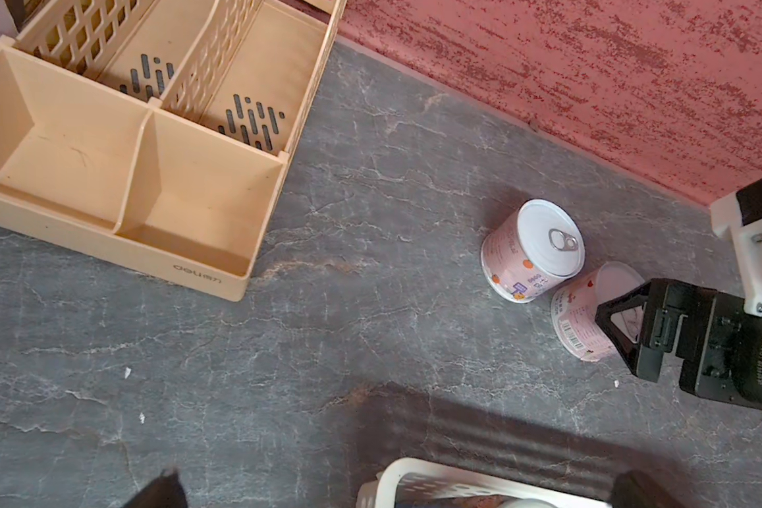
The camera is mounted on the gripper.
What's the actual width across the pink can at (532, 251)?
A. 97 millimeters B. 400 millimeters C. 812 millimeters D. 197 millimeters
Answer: A
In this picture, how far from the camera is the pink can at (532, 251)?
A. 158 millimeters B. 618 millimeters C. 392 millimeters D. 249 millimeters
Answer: C
